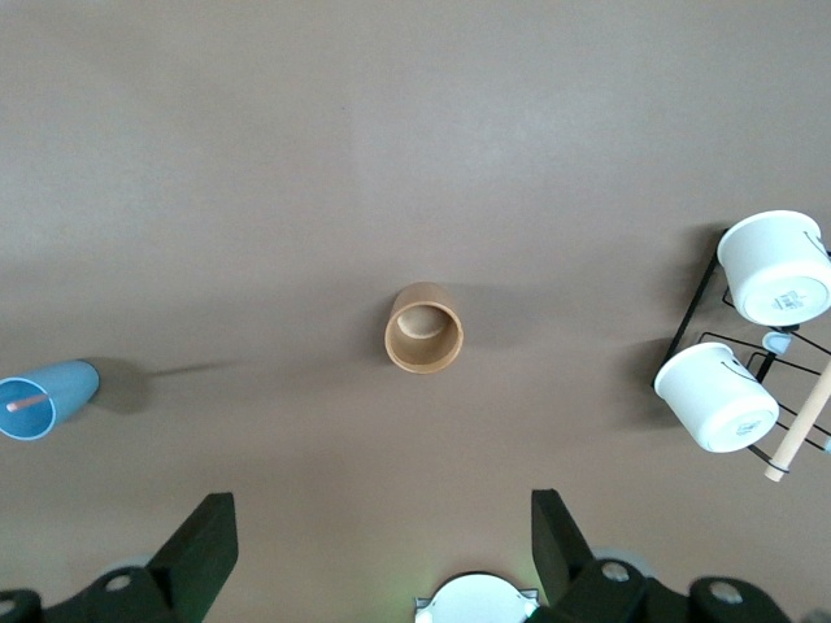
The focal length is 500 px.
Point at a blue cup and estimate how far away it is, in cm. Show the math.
Location: (68, 383)
Endpoints: (38, 369), (56, 425)
Span in pixels = sqrt((56 - 38)^2 + (425 - 369)^2) = 59 px
Real span: about 7.0 cm
Depth = focal length * real span / span in pixels = 500 * 7.0 / 59 = 59.3 cm
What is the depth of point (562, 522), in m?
0.125
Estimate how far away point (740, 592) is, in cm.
9.3
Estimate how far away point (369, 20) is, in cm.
57.2
